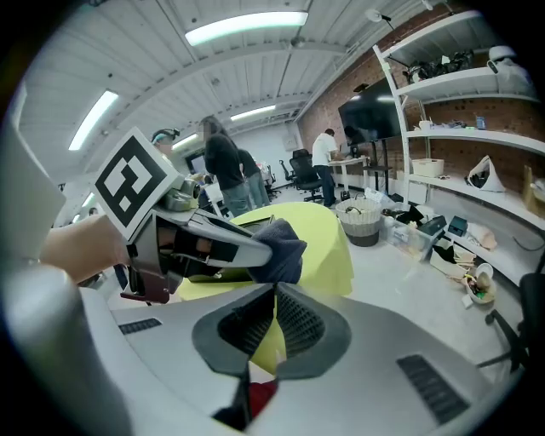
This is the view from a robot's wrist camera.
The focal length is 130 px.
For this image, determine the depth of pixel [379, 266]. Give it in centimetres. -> roughly 97.8 cm
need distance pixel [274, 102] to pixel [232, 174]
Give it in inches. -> roughly 143.9 in
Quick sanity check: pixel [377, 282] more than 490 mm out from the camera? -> yep
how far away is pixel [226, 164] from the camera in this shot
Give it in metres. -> roughly 1.038 m
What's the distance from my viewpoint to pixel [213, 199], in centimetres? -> roughly 206.7 cm
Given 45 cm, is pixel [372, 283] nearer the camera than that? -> nope
